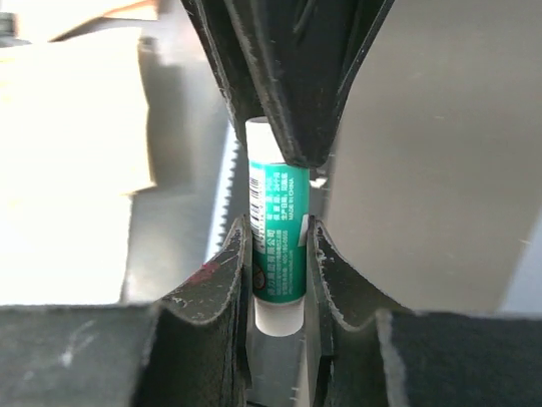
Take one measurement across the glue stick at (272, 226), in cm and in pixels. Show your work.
Real span: about 1.8 cm
Endpoints: (252, 227), (307, 225)
Span in pixels = sqrt((307 - 252)^2 + (227 - 225)^2) = 55 px
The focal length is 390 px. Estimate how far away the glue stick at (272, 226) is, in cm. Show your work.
Depth = focal length * real span / span in pixels = 390 * 1.8 / 55 = 12.8 cm
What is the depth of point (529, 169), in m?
0.367
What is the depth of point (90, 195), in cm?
49.4
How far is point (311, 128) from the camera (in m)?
0.108
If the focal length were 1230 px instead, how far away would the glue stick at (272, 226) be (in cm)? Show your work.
Depth = focal length * real span / span in pixels = 1230 * 1.8 / 55 = 40.3 cm
